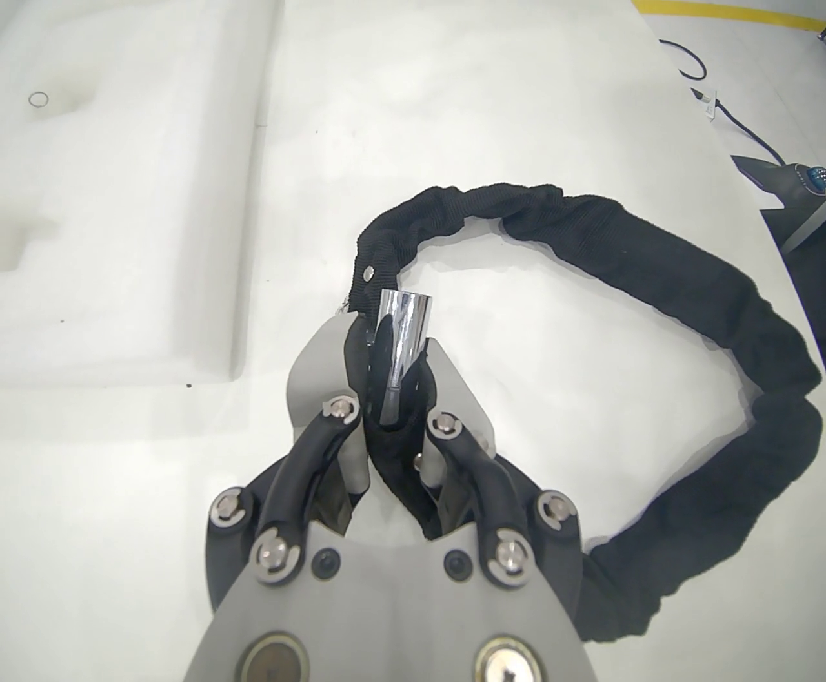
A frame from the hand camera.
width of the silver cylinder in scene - 0.6 in
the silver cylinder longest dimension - 1.9 in
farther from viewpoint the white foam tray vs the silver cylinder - The white foam tray
